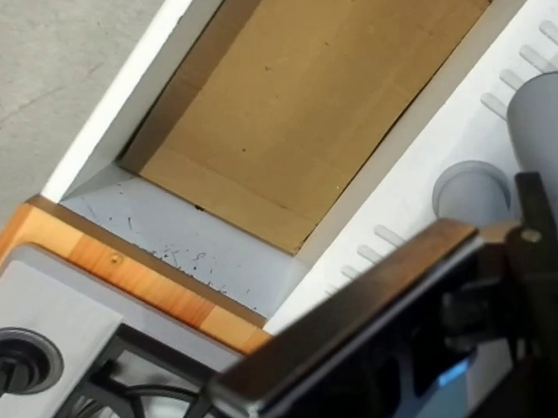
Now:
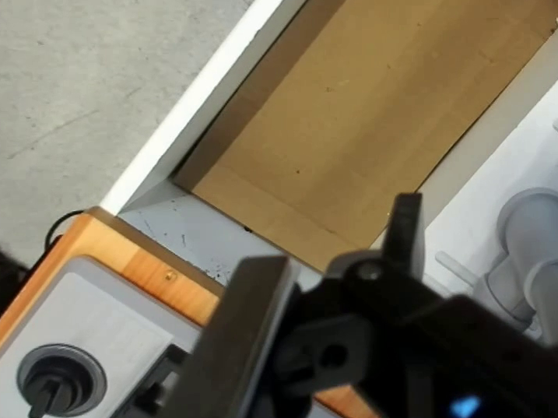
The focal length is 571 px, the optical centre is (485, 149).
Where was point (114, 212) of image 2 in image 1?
[56, 200]
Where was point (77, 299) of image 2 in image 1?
[25, 285]
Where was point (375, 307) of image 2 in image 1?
on the gripper
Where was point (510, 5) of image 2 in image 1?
out of view
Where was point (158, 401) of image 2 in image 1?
[114, 376]
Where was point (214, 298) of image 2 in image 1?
[162, 278]
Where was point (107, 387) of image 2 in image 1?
[63, 365]
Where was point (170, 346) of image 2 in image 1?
[121, 325]
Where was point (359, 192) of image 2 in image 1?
[307, 168]
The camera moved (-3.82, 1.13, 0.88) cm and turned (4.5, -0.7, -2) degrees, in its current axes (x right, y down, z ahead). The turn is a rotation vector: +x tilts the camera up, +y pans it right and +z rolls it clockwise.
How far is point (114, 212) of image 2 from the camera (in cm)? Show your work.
Match in image 1: (56, 200)
Lens distortion: small
Corrected for the turn = (56, 200) rotated by (-4.5, 0.7, 2) degrees = (61, 230)
Parallax in x = 61 - 114 = -53 px
Pixels from centre = 61 - 485 = -424 px
Depth = (focal length * move right - pixels from centre * move ahead) / parallax = (571 * (-3.82) - (-424) * 0.88) / (-53) = (-2181.22 - (-373.12)) / (-53) = -1808.1 / (-53) = 34.1 cm
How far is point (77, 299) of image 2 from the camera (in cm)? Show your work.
Match in image 1: (25, 285)
Lens distortion: small
Corrected for the turn = (25, 285) rotated by (-4.5, 0.7, 2) degrees = (22, 315)
Parallax in x = 22 - 77 = -55 px
Pixels from centre = 22 - 485 = -463 px
Depth = (focal length * move right - pixels from centre * move ahead) / parallax = (571 * (-3.82) - (-463) * 0.88) / (-55) = (-2181.22 - (-407.44)) / (-55) = -1773.78 / (-55) = 32.3 cm
